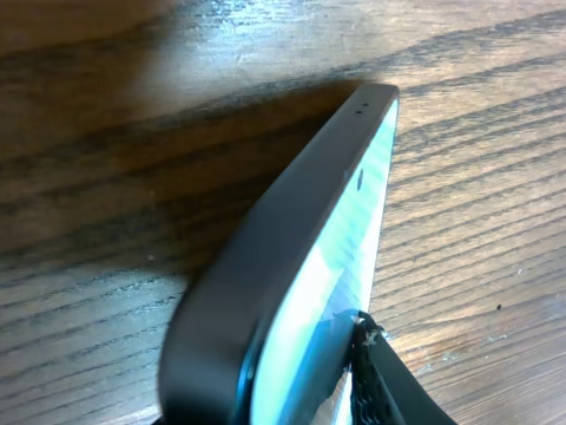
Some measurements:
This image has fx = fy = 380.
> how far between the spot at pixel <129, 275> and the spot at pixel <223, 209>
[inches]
Looks like 1.1 inches.
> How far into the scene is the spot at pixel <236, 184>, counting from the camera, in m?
It's about 0.087 meters away.
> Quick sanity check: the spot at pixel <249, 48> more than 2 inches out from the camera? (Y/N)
Y
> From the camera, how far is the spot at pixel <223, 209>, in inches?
Approximately 3.5 inches.
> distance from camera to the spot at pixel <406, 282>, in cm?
Approximately 12.9 centimeters.
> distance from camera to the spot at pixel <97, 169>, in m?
It's roughly 0.075 meters from the lens.
